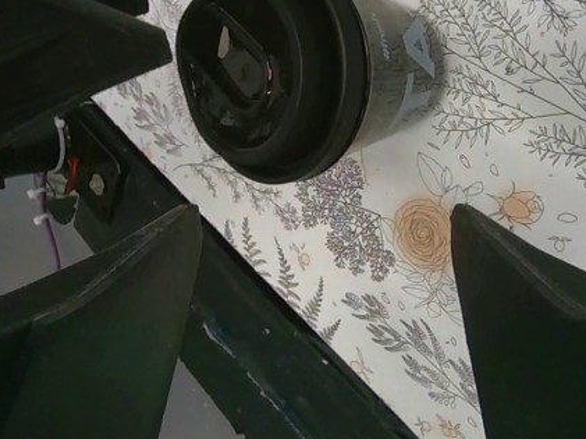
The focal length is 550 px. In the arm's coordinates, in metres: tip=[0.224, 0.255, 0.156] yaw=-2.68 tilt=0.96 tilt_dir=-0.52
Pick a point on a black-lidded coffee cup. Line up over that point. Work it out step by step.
Black-lidded coffee cup: pixel (302, 66)
Going straight down, the gripper lands at: (513, 160)
Error right in the picture ≈ -0.029 m
Error up in the picture ≈ 0.042 m
Picture right, in the arm's axes = (cos(yaw), sin(yaw)) = (cos(-2.68), sin(-2.68)) = (-0.895, -0.445)
Picture up, in the arm's axes = (-sin(yaw), cos(yaw)) = (0.445, -0.895)
Move = error right × picture right + error up × picture up = -0.029 × (-0.895, -0.445) + 0.042 × (0.445, -0.895) = (0.045, -0.025) m
New position = tip + move = (0.224, 0.255) + (0.045, -0.025) = (0.269, 0.230) m
Distance to move = √(0.045² + (-0.025)²) = 0.051 m
Lined up before the move (within 0.02 m)? 0.051 ≥ 0.02, so no
